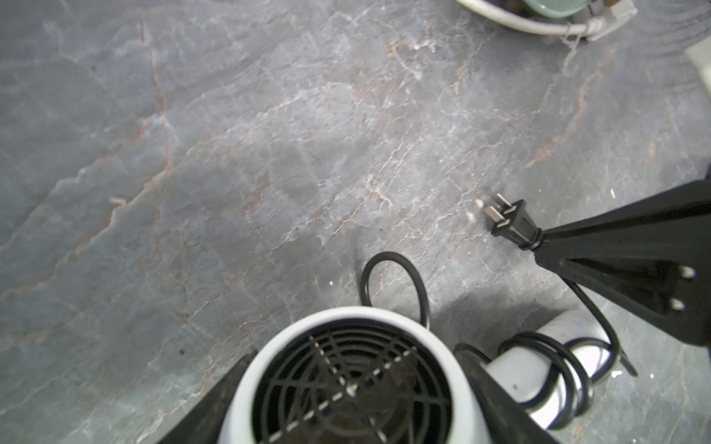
Seen from the wrist camera, the plug at <514, 225> sits off the gripper axis vertically, at 1.2 cm up.
From the look of it, the plug at <514, 225> is 16.7 cm from the camera.
Centering the tool tip on the plug at <514, 225> calls for a sideways translation of 10.9 cm to the right.
